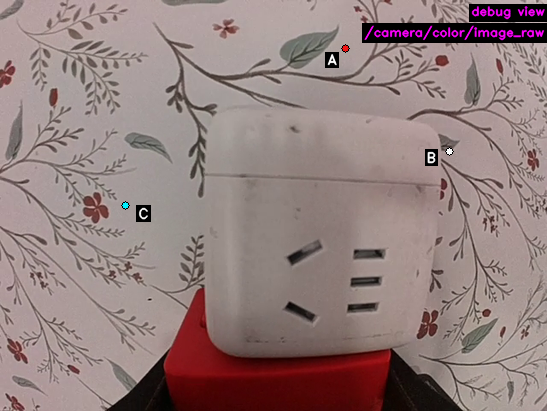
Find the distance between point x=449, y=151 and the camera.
13 centimetres

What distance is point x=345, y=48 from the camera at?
12 centimetres

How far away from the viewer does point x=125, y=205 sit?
12 centimetres

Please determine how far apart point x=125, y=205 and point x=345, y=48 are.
12 centimetres

